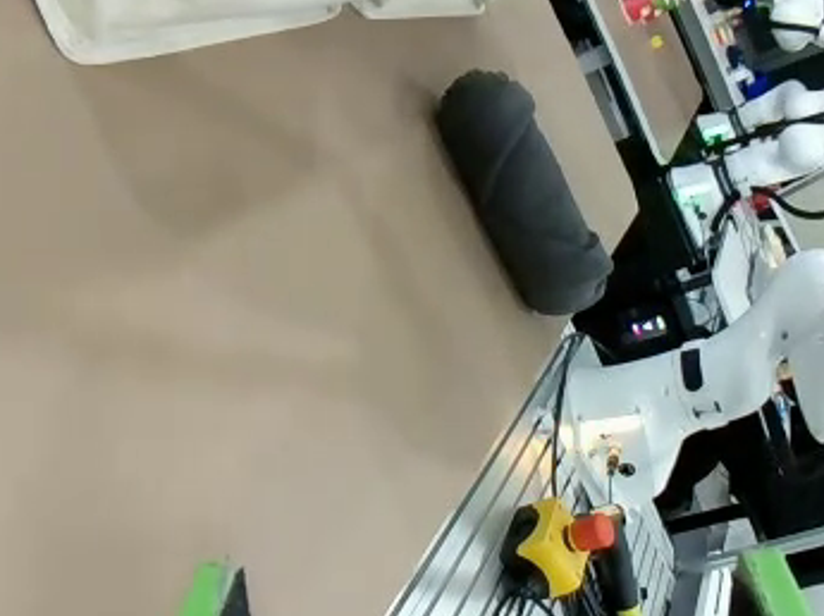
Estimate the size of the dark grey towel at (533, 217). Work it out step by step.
Real span ≈ 21.0 cm
Opposite edges: (466, 78), (579, 310)
Span in the image = √((579 - 466)² + (310 - 78)²) = 258 px
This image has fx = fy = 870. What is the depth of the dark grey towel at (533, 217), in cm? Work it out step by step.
Distance = focal length · real span / span in the image = 870 · 21.0 / 258 = 70.8 cm
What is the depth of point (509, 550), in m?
0.87
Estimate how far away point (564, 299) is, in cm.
70.9
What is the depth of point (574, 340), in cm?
118.5
